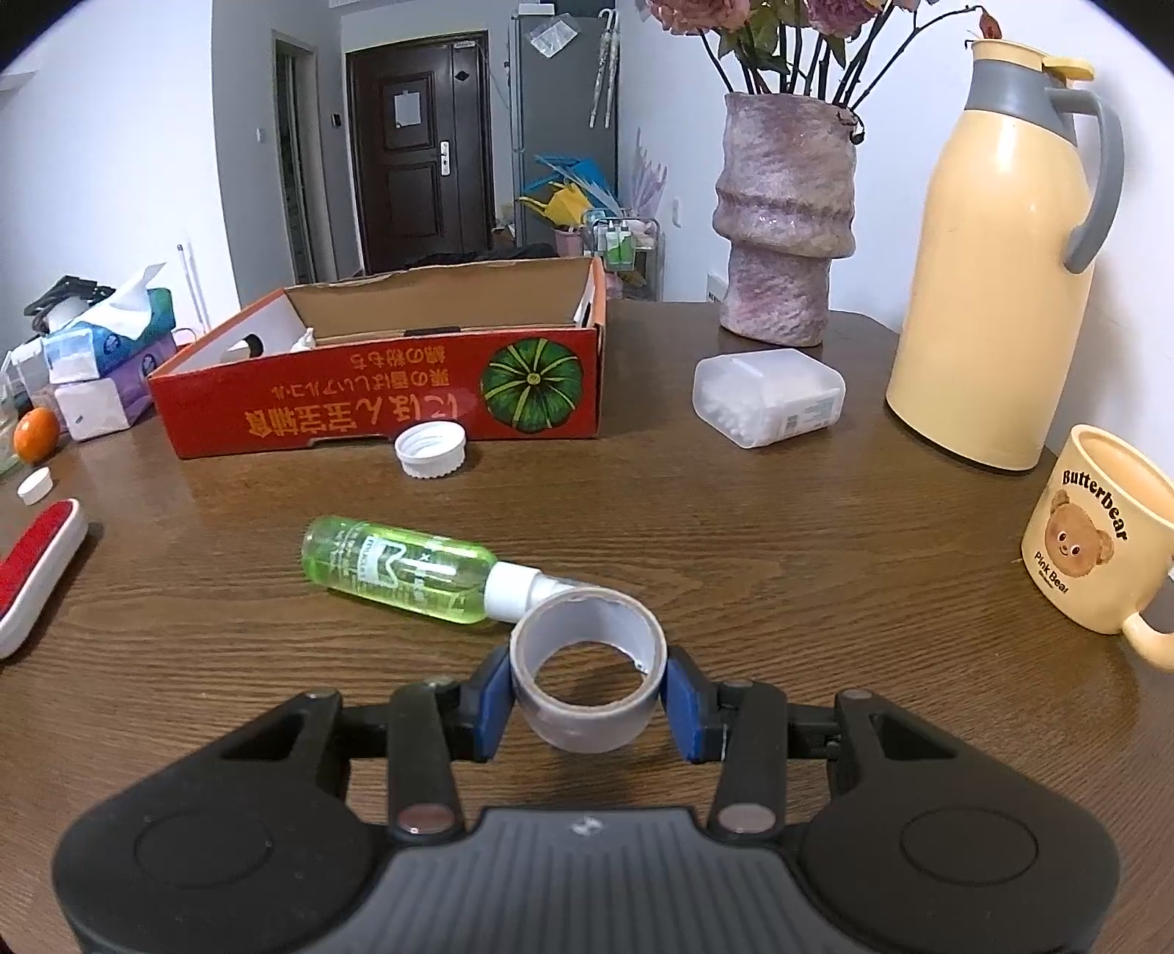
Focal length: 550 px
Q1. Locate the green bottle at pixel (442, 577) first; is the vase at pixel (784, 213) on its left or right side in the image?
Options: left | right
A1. right

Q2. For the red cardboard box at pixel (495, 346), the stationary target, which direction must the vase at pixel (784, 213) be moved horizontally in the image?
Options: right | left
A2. left

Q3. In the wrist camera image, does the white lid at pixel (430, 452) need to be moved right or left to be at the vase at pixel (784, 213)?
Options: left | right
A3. right

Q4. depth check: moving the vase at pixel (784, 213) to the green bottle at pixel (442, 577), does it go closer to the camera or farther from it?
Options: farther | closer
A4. closer

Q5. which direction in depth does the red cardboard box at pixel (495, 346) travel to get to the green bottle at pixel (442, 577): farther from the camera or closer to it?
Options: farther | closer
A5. closer

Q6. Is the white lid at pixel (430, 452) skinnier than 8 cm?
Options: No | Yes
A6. Yes

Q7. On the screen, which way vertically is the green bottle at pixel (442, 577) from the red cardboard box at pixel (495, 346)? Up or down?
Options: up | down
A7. down

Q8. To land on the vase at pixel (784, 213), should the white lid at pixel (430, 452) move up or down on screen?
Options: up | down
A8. up

